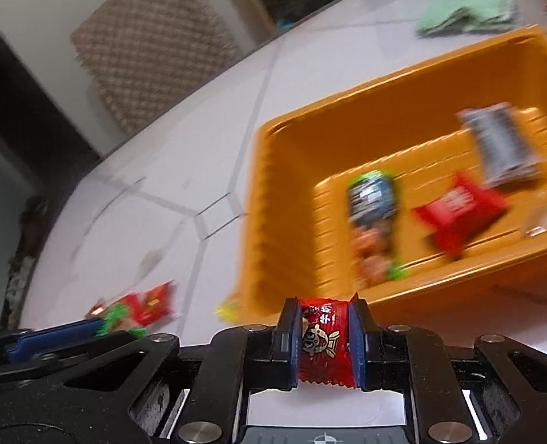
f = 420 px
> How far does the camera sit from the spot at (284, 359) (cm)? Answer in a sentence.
That's 9.2cm.
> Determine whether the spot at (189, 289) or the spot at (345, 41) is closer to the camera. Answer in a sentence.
The spot at (189, 289) is closer to the camera.
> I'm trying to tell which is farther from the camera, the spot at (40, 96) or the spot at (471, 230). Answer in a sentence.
The spot at (40, 96) sits farther back.
